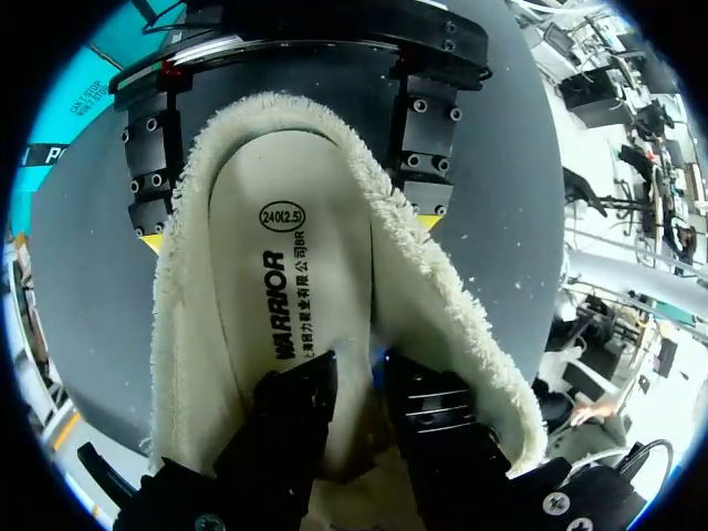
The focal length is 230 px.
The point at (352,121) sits 0.10 m from the camera.
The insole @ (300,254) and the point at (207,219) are 0.04 m apart.
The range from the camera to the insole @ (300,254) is 0.08 m.
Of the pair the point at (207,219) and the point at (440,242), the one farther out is the point at (440,242).
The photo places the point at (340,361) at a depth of 0.10 m.
